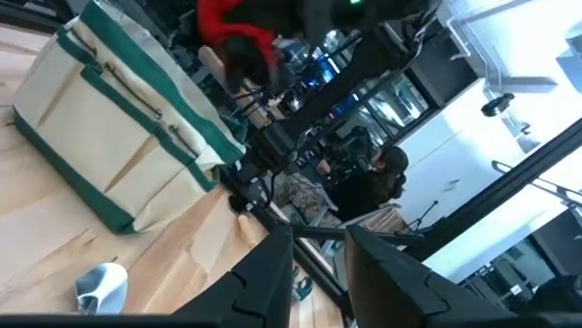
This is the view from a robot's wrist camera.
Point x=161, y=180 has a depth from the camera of three hundred forty-eight millimetres.
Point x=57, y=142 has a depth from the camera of three hundred fifty millimetres.
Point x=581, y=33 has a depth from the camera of two thousand two hundred twenty-nine millimetres.
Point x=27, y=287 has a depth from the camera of two hundred fifty-four millimetres.
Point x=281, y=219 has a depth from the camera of seven hundred ninety-seven millimetres.
